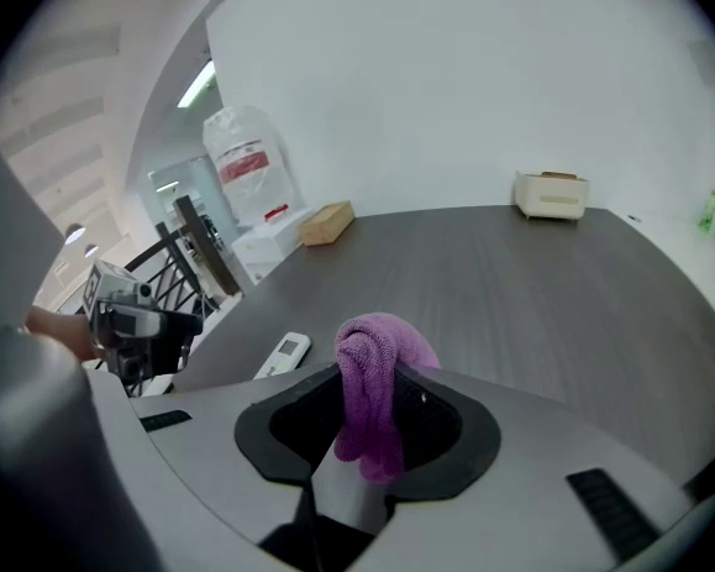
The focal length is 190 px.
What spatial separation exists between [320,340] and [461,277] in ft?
0.907

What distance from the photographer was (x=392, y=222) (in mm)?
622

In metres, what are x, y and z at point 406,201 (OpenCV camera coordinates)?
(0.190, -0.323, 0.658)

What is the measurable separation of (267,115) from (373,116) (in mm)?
437

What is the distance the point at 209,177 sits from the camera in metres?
3.032

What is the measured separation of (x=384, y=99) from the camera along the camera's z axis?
442mm

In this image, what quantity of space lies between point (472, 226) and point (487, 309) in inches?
12.42

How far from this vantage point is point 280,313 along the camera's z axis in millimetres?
390

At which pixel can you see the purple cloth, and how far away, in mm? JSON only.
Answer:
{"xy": [378, 391], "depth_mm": 96}

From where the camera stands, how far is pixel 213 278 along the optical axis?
1.865 metres

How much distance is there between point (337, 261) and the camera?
19.73 inches

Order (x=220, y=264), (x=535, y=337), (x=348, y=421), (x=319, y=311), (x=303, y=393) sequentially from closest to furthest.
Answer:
(x=303, y=393), (x=348, y=421), (x=535, y=337), (x=319, y=311), (x=220, y=264)

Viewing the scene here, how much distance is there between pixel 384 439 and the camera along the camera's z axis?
0.097m

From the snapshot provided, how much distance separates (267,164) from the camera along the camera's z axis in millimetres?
569

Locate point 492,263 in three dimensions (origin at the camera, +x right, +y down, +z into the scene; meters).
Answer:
(0.271, -0.041, 0.320)

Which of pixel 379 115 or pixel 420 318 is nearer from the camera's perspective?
pixel 420 318

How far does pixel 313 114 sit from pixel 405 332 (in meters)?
0.833

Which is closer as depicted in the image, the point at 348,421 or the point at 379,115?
the point at 348,421
